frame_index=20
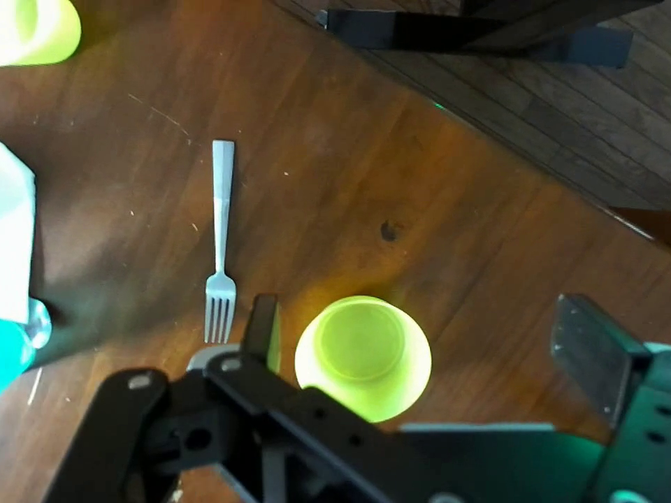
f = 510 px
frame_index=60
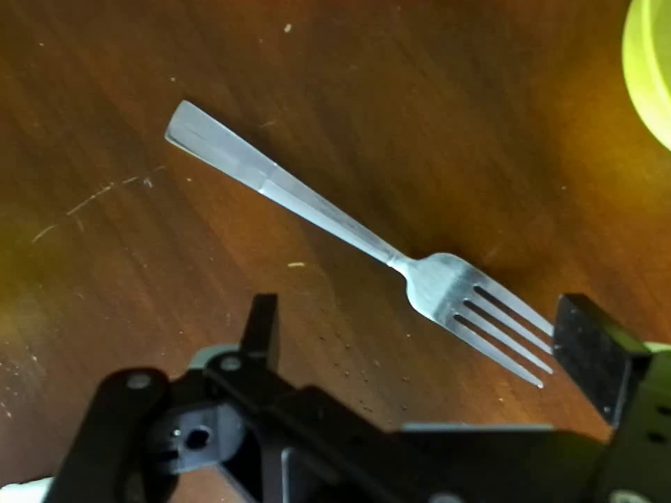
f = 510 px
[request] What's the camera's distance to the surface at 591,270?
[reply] 20.4 cm, roughly.
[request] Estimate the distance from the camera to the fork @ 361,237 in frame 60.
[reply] The fork @ 361,237 in frame 60 sits about 21.5 cm away.
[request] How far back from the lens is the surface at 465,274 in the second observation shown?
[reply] 20.9 cm or so.
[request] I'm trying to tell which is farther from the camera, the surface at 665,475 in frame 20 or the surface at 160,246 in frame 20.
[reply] The surface at 160,246 in frame 20 sits farther back.
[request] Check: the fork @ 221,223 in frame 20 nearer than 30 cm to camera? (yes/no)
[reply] No
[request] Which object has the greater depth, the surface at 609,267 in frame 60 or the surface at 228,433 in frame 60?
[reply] the surface at 609,267 in frame 60
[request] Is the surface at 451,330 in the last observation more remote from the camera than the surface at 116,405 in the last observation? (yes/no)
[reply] Yes
